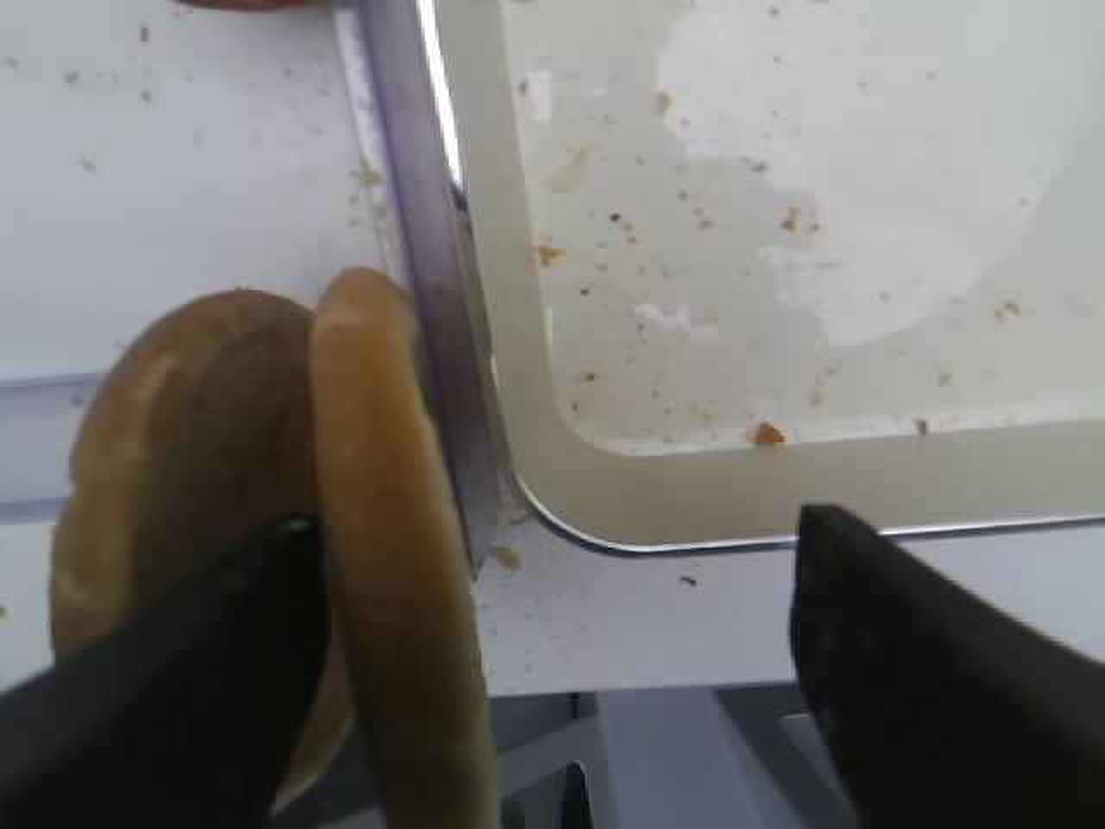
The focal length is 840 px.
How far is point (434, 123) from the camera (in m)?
0.167
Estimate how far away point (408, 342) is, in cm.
12.1
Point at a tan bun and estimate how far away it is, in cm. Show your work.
Pixel: (392, 525)
Endpoints: (329, 562), (463, 542)
Size in the image = √((463 − 329)² + (562 − 542)²) = 135 px
Physical size ≈ 1.6 cm
Distance from the camera = focal length × physical size / size in the image = 840 × 1.6 / 135 = 10.0 cm
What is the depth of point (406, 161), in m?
0.170
